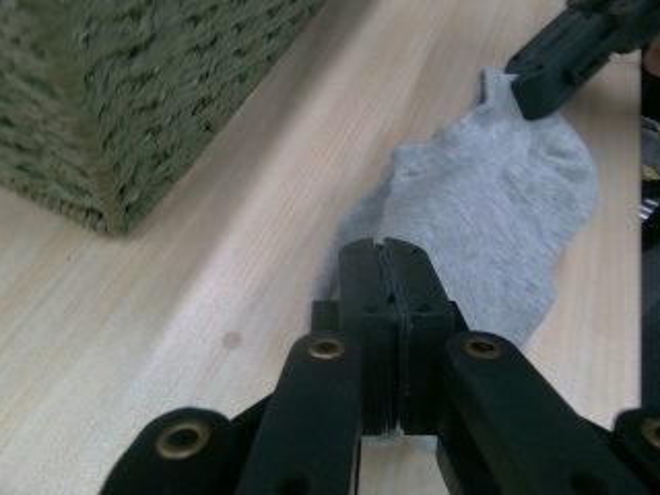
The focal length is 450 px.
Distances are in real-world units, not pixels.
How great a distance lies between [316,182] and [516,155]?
0.082 metres

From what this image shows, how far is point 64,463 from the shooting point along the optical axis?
0.123m

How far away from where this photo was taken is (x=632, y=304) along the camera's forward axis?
196mm

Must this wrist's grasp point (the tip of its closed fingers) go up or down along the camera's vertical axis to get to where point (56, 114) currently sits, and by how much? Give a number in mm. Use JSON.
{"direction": "up", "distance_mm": 41}

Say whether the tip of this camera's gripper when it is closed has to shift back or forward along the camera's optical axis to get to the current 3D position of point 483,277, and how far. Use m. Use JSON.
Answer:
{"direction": "forward", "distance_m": 0.021}

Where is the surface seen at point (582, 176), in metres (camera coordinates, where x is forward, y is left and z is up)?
(0.179, -0.103, 0.029)

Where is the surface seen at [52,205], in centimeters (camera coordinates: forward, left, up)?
(15.5, 9.6, 1.5)

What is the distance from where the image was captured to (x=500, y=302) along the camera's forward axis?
0.130m

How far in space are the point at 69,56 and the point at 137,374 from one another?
91 millimetres

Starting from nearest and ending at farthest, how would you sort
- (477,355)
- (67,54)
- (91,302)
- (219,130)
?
(477,355) → (67,54) → (91,302) → (219,130)

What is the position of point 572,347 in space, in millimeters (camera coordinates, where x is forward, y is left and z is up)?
(178, -98, -40)

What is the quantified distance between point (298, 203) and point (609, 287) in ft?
0.472

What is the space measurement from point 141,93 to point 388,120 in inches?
4.92

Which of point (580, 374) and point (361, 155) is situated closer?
point (580, 374)

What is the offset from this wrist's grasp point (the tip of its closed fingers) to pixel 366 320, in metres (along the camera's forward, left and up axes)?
(-0.042, 0.006, -0.004)

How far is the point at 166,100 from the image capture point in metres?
0.144

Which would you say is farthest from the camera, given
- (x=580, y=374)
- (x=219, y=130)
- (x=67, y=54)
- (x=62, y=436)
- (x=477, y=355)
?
(x=219, y=130)

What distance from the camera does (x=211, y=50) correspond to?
15.7 cm

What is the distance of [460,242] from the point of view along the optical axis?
0.466 feet

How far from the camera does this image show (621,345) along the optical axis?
0.603 ft

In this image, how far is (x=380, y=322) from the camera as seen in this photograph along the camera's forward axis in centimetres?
7.2

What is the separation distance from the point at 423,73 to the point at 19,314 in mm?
216

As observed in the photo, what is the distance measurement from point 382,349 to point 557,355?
13.4 centimetres

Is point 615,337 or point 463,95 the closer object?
point 615,337

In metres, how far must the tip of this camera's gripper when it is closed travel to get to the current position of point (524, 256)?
0.064

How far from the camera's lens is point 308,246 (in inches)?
6.87

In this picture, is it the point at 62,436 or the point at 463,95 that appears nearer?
the point at 62,436
